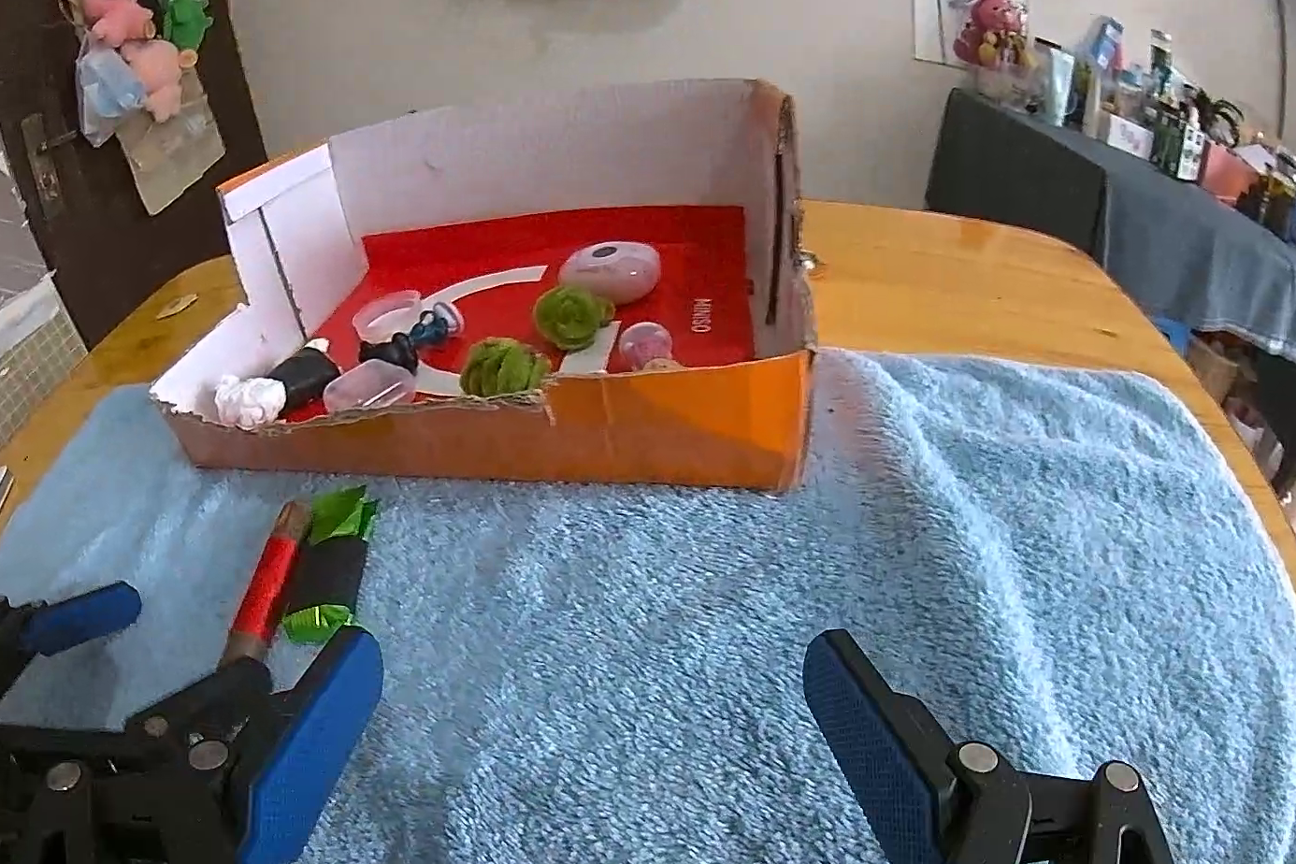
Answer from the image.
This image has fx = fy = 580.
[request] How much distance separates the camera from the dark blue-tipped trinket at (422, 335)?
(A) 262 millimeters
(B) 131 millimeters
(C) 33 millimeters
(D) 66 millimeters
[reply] (A)
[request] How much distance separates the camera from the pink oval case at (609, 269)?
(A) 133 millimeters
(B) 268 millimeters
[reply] (B)
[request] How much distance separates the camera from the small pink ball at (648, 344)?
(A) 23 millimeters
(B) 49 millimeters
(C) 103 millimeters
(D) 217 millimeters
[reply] (D)
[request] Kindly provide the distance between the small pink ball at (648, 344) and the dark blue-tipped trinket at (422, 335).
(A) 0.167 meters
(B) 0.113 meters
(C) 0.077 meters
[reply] (B)
